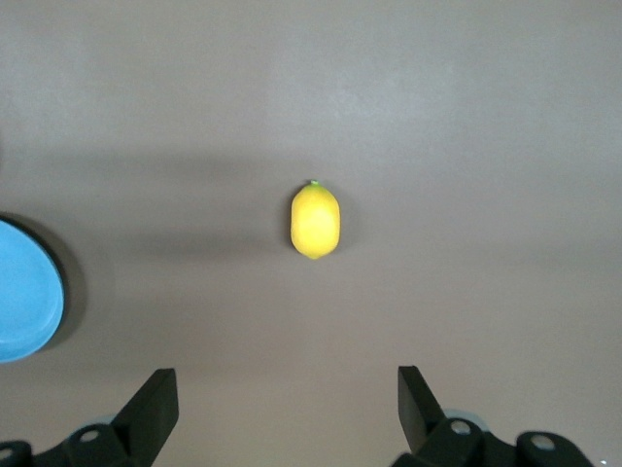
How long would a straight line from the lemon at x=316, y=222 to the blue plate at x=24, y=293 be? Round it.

39 centimetres

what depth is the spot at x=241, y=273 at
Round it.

49 centimetres

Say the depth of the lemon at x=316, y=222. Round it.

42 centimetres

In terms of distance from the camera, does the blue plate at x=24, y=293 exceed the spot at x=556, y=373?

no

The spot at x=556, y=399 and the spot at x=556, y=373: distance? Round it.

5 centimetres

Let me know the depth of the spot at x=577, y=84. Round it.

45 centimetres

